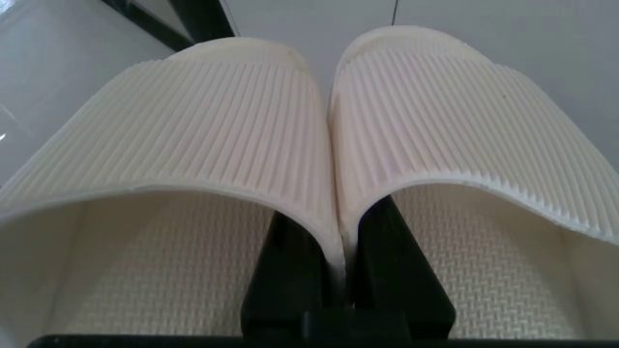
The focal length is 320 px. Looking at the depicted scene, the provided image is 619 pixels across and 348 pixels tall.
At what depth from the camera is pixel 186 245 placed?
0.131 m

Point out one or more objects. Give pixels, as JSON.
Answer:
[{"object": "white slippers", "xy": [222, 126]}]
